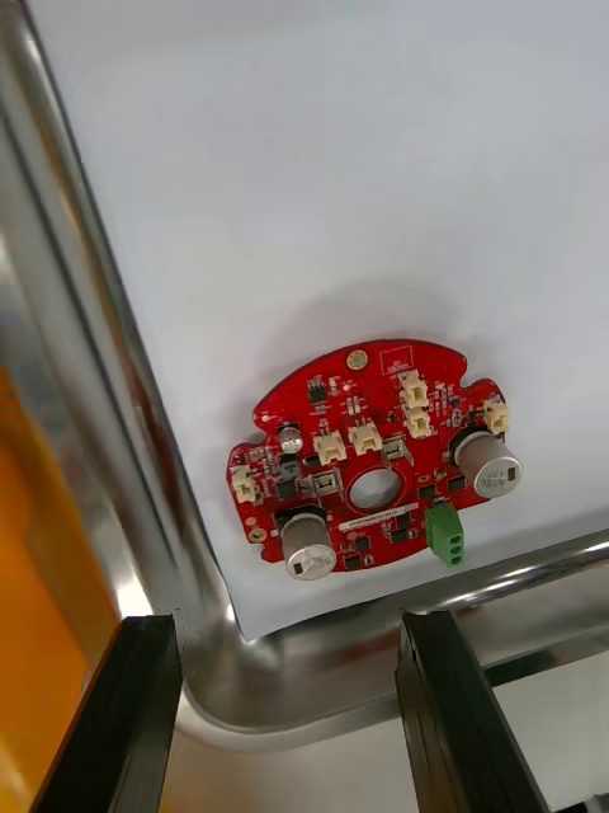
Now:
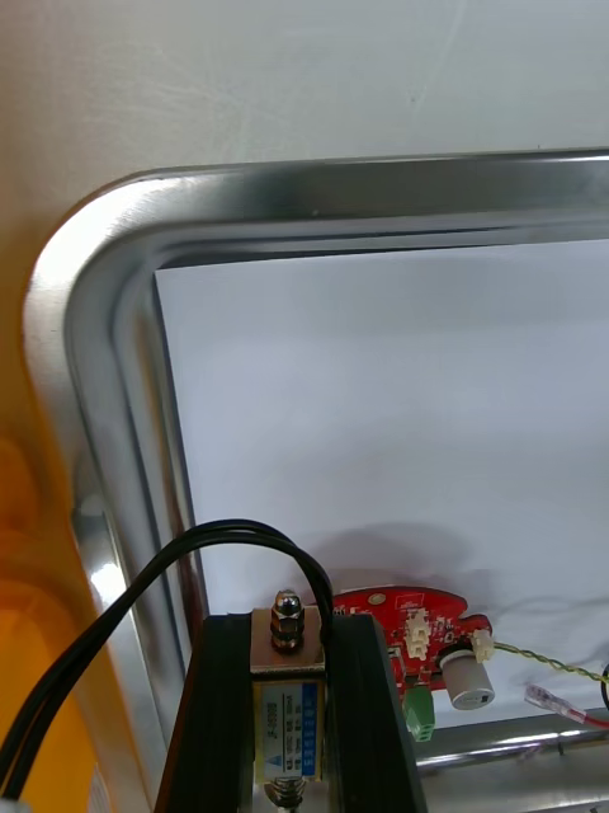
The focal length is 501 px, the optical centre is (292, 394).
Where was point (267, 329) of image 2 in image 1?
[162, 38]
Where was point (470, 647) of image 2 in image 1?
[483, 427]
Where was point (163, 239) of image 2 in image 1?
out of view
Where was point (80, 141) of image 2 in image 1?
out of view
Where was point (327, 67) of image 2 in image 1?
out of view
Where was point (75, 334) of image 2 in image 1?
out of view
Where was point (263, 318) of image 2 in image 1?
[154, 23]
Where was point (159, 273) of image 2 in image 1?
out of view
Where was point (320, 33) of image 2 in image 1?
out of view
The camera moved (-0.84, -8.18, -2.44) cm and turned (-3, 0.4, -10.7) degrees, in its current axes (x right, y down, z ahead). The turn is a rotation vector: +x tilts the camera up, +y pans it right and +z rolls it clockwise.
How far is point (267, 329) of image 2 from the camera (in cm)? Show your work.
Match in image 1: (162, 38)
Lens distortion: small
Without the rotation = (162, 38) rotated by (3, -0.4, 10.7) degrees = (227, -23)
Parallax in y = -23 − 329 = -352 px
Pixels from centre = -23 − 394 = -417 px
Depth = (focal length × move down − pixels from centre × move ahead) / parallax = (501 × (-8.18) − (-417) × (-2.44)) / (-352) = (-4098.18 − 1017.48) / (-352) = -5115.66 / (-352) = 14.5 cm
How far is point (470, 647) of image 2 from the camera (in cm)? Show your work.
Match in image 1: (483, 427)
Lens distortion: small
Without the rotation = (483, 427) rotated by (3, -0.4, 10.7) degrees = (471, 435)
Parallax in y = 435 − 647 = -212 px
Pixels from centre = 435 − 394 = 41 px
Depth = (focal length × move down − pixels from centre × move ahead) / parallax = (501 × (-8.18) − 41 × (-2.44)) / (-212) = (-4098.18 − (-100.04)) / (-212) = -3998.14 / (-212) = 18.9 cm
